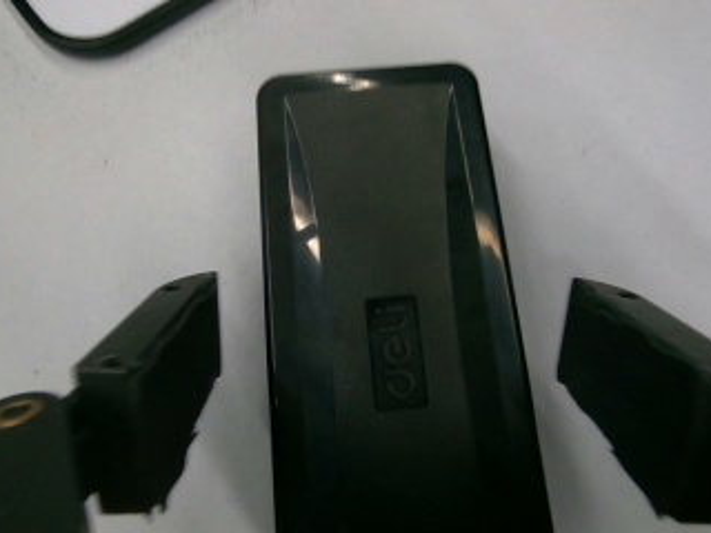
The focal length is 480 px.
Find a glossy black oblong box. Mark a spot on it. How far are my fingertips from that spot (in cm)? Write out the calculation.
Where the fingertips would meet: at (379, 294), depth ≈ 11.2 cm
Glossy black oblong box: at (405, 440), depth ≈ 8.7 cm
Ahead = object depth − fingertip depth = 8.7 − 11.2 = -2.5 cm
Right of the fingertips ≈ 0.3 cm
Down from the fingertips ≈ 2.5 cm
Distance = √(ahead² + right² + down²) = √((-2.5)² + 0.3² + 2.5²) = 3.5 cm
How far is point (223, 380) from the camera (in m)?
0.117
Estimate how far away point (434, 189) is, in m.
0.099
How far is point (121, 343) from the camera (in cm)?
6.8
